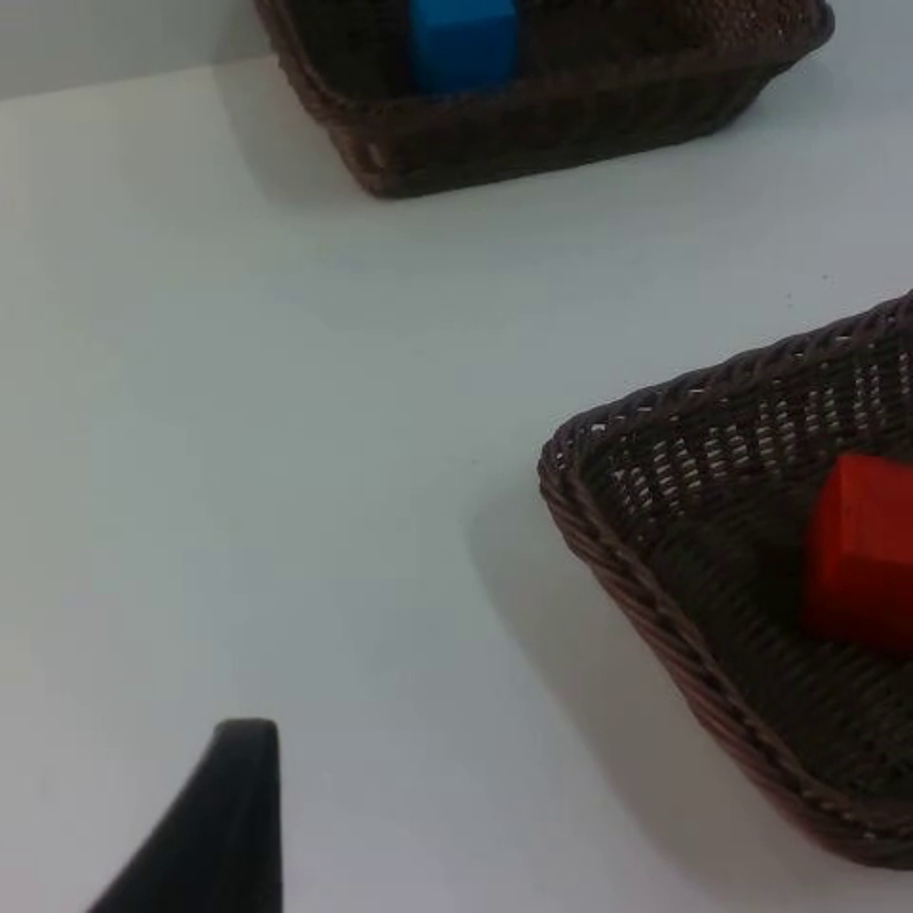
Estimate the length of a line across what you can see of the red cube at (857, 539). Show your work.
Real size ≈ 6.9 cm
Edges: (857, 455), (857, 641)
Apparent size = 641 - 455 = 186 px
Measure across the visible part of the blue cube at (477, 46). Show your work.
Real size ≈ 5.7 cm
Edges: (411, 46), (516, 46)
Apparent size = 516 - 411 = 105 px
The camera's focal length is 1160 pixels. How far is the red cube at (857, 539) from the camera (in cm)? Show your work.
Distance = focal length · real size / apparent size = 1160 · 6.9 / 186 = 43.0 cm
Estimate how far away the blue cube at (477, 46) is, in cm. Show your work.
Distance = focal length · real size / apparent size = 1160 · 5.7 / 105 = 63.0 cm
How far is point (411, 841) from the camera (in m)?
0.412
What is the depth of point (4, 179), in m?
0.677
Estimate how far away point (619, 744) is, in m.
0.433
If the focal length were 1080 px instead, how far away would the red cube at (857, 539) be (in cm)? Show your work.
Distance = focal length · real size / apparent size = 1080 · 6.9 / 186 = 40.1 cm
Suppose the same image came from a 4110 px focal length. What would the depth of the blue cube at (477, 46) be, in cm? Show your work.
Distance = focal length · real size / apparent size = 4110 · 5.7 / 105 = 223.1 cm
